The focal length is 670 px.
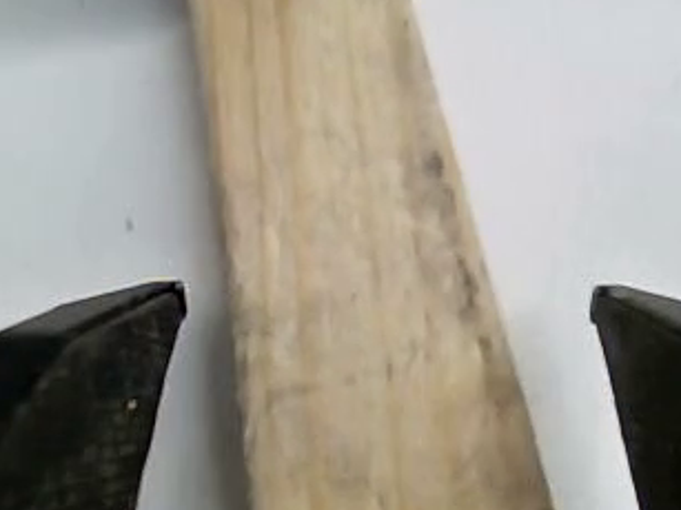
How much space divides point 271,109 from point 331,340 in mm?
43

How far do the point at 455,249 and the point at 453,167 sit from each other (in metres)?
0.015

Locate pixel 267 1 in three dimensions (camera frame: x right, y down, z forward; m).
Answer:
(-0.014, -0.047, 0.124)

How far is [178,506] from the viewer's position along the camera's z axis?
0.106 meters

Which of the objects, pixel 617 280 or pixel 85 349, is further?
pixel 617 280

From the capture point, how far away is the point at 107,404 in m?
0.077

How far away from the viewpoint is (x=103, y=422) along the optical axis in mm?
76

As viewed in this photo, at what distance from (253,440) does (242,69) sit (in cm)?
6.4

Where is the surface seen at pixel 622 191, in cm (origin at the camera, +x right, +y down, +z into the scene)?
(5.4, -1.2, 12.5)

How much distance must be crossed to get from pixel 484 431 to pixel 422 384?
0.011 metres

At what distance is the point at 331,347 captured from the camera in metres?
0.100

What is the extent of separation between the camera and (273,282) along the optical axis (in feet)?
0.329

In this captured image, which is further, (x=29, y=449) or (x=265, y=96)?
(x=265, y=96)

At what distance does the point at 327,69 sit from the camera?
0.120 metres

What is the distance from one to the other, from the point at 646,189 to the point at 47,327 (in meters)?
0.106

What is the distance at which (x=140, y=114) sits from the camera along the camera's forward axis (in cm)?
13.4

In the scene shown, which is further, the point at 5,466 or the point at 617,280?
the point at 617,280

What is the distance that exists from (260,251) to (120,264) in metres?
0.033

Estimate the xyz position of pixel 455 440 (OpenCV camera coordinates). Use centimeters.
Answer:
(1.6, 2.6, 9.4)

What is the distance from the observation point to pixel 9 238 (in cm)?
12.4

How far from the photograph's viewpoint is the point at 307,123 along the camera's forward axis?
0.379ft
